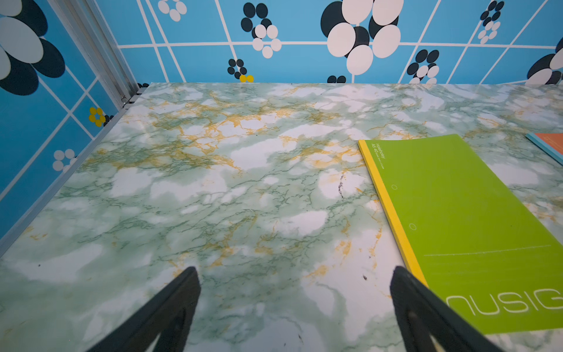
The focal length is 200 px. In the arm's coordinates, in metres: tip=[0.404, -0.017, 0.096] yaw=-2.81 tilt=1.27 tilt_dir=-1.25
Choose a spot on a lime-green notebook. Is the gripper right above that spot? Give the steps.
Lime-green notebook: pixel (478, 247)
Where the gripper would land: (286, 317)
Error right in the image ~ 0.187 m
Error up in the image ~ 0.052 m
Image right, in the arm's axes = (cos(yaw), sin(yaw)) = (cos(-2.81), sin(-2.81)) = (-0.946, -0.326)
Image up, in the arm's axes = (-sin(yaw), cos(yaw)) = (0.326, -0.946)
Move = error right * image right + error up * image up = 0.187 * (-0.946, -0.326) + 0.052 * (0.326, -0.946) = (-0.160, -0.110) m
New position = tip + move = (0.404, -0.017) + (-0.160, -0.110) = (0.244, -0.127) m
Distance to move = sqrt((-0.160)**2 + (-0.110)**2) = 0.194 m
Lined up (within 0.02 m)? 0.194 >= 0.02, so no
